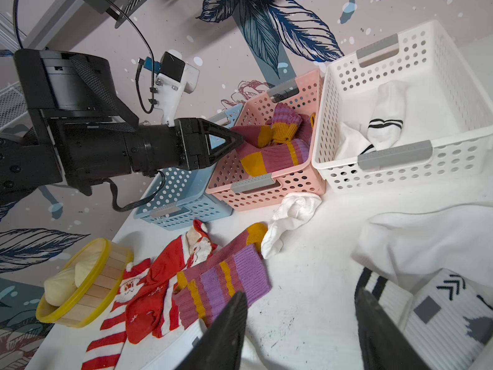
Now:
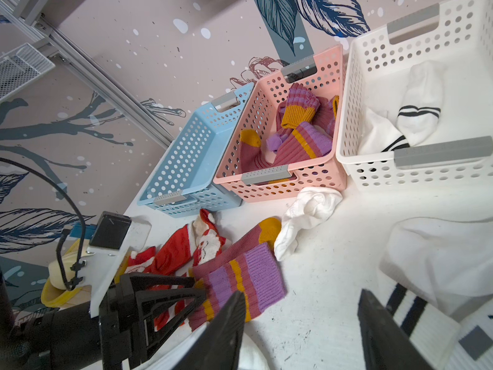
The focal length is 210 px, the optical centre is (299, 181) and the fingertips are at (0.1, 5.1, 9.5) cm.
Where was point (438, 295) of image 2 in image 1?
[399, 276]
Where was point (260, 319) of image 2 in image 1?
[249, 313]
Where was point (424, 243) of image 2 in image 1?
[387, 233]
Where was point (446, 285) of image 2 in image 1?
[405, 267]
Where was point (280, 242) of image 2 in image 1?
[266, 241]
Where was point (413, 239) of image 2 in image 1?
[379, 230]
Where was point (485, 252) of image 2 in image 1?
[435, 236]
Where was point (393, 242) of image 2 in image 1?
[363, 236]
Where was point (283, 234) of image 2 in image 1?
[268, 234]
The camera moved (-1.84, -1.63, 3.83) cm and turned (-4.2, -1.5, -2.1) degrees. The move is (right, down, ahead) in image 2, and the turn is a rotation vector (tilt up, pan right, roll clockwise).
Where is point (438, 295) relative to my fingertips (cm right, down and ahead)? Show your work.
Same point in image 1: (399, 276)
Lens distortion: small
Without the rotation = (399, 276) rotated by (4.2, 1.5, 2.1) degrees = (399, 263)
Shift in x = 399 - 438 = -39 px
Pixels from centre = 399 - 299 = 100 px
Depth = (focal length * move right - pixels from centre * move ahead) / shift = (210 * (-1.84) - 100 * 3.83) / (-39) = (-386.4 - 383) / (-39) = -769.4 / (-39) = 19.7 cm
Right of the camera ~ 13.0 cm
Down from the camera ~ 10.1 cm
Offset = (right, down, depth) - fingertips = (13.0, 10.1, 19.7) - (0.1, 5.1, 9.5) = (12.9, 5.0, 10.2) cm
Between the fingers? no
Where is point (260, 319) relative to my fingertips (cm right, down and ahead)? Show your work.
Same point in image 1: (249, 313)
Lens distortion: small
Without the rotation = (249, 313) rotated by (4.2, 1.5, 2.1) degrees = (252, 290)
Shift in y = 290 - 319 = -29 px
Pixels from centre = 290 - 181 = 109 px
Depth = (focal length * move down - pixels from centre * move ahead) / shift = (210 * (-1.63) - 109 * 3.83) / (-29) = (-342.3 - 417.47) / (-29) = -759.77 / (-29) = 26.2 cm
Right of the camera ~ -5.0 cm
Down from the camera ~ 16.1 cm
Offset = (right, down, depth) - fingertips = (-5.0, 16.1, 26.2) - (0.1, 5.1, 9.5) = (-5.1, 11.0, 16.7) cm
Between the fingers? no
